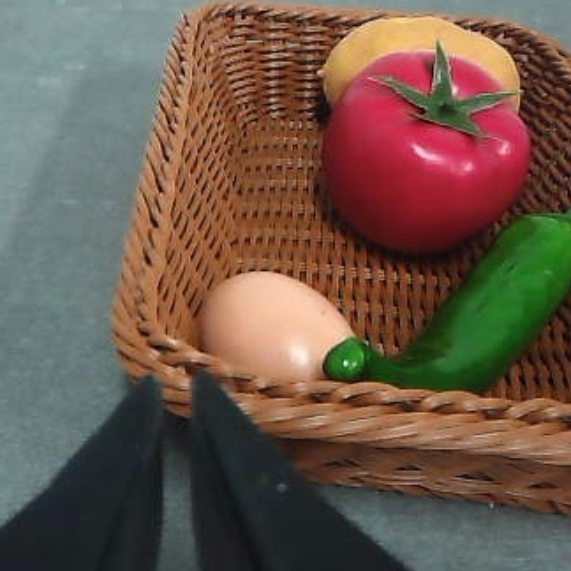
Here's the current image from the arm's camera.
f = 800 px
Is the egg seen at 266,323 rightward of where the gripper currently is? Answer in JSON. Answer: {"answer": true}
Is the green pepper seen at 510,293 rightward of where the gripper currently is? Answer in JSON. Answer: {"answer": true}
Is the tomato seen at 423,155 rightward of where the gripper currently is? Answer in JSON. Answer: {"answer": true}
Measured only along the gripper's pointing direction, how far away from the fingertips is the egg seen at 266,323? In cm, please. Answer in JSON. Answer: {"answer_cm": 11.3}
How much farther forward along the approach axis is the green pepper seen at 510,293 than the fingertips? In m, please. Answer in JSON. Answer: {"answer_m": 0.143}
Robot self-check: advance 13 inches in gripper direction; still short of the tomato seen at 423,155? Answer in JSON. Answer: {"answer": false}
